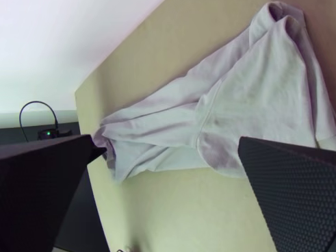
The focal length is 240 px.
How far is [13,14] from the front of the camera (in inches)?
14.05

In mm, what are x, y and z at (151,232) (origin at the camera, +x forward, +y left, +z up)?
(590, 43, -291)

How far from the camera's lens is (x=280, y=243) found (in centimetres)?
7.6

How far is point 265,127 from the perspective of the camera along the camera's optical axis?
0.899 ft

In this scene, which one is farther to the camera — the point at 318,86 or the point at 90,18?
the point at 90,18

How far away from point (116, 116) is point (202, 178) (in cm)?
29.4

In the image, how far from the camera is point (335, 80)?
20.9cm

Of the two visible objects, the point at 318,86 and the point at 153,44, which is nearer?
the point at 318,86

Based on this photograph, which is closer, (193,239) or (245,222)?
(245,222)

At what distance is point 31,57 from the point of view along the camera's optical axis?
1.840 ft

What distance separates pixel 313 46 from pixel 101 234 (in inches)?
83.82

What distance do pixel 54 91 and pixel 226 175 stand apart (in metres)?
0.835

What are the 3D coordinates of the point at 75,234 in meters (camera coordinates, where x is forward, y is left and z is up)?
(1.761, 0.776, -0.973)

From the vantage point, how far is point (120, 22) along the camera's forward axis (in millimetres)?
499

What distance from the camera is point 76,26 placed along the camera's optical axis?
475 mm

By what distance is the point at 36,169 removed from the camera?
0.067 meters

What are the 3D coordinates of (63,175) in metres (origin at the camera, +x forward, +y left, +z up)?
(0.083, 0.040, -0.020)

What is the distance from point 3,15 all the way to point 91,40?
0.245 meters

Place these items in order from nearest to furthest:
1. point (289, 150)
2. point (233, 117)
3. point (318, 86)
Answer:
point (289, 150)
point (318, 86)
point (233, 117)

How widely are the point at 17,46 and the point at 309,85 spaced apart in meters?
0.613

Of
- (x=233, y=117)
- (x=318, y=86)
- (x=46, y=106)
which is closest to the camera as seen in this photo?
(x=318, y=86)

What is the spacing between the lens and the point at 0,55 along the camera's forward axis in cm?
49.8

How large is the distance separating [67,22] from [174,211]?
0.475 m
